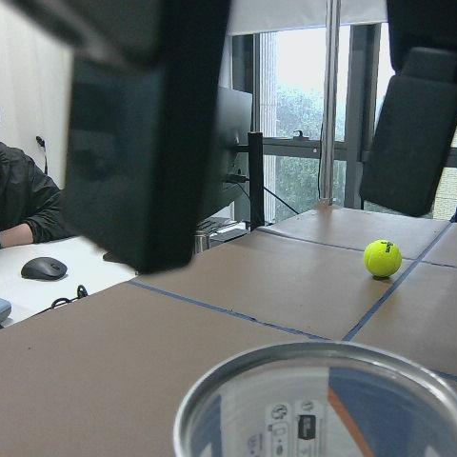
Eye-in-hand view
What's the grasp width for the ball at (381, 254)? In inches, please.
Probably around 2.5 inches.

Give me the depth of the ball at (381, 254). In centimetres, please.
It's roughly 77.9 centimetres from the lens.

